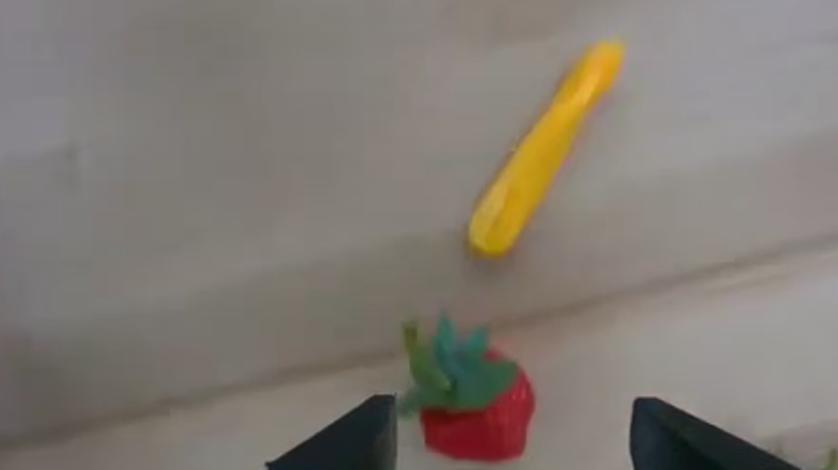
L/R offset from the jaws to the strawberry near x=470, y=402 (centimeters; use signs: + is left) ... +0.7
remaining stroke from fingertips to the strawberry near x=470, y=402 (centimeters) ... 5.1
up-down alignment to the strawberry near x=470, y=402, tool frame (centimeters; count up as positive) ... -2.3
